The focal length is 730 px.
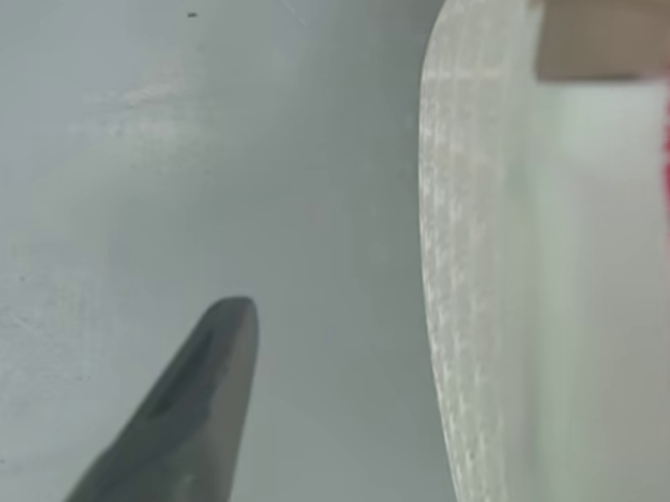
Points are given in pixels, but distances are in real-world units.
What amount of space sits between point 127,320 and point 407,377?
0.078 m

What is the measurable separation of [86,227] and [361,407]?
0.088 metres

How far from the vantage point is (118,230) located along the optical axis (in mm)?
195

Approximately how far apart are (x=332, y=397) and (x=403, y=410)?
0.84 inches

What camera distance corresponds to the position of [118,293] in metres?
0.198

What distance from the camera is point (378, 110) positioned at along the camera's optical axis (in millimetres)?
193

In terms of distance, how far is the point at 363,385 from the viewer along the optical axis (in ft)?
0.682

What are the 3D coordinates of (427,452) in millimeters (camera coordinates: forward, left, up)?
(214, -28, -60)

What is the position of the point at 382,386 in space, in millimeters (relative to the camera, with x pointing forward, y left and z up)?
(208, -14, -39)

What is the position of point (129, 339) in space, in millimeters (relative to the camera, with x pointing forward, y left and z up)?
(200, 54, -24)

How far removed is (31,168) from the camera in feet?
0.627

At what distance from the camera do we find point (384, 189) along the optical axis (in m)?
0.197

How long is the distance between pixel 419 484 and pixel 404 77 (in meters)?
0.119

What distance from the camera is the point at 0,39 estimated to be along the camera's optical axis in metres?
0.186

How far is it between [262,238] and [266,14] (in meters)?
0.057

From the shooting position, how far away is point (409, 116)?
0.636ft

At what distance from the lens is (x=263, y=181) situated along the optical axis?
19.5 centimetres
